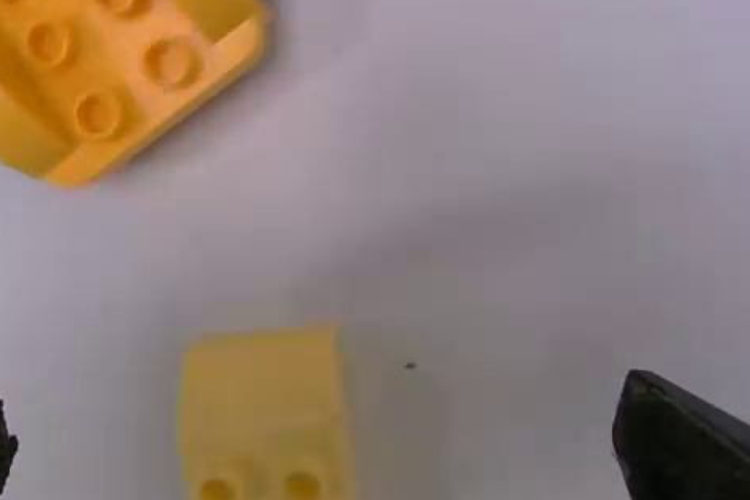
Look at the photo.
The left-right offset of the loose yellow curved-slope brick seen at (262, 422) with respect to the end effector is 0.9 cm to the left.
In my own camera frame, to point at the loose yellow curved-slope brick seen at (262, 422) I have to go down.
